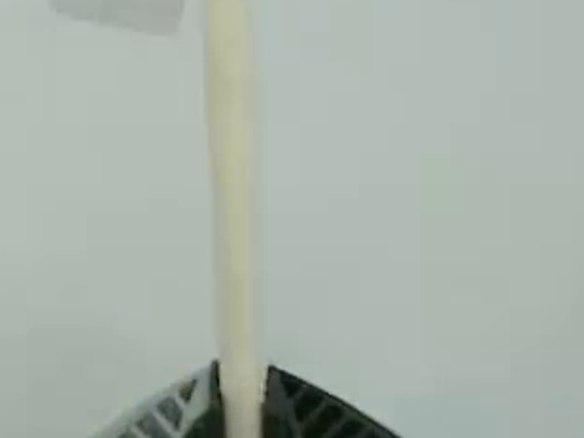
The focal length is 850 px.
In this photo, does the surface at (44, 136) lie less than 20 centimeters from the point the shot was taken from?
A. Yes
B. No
B
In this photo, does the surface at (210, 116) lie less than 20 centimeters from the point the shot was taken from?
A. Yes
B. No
B
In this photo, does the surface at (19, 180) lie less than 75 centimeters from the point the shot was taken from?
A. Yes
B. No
A
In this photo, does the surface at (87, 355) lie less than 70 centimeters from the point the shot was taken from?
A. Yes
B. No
A
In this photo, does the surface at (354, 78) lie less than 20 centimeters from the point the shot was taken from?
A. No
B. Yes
A
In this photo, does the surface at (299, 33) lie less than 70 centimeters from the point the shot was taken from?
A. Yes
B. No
A
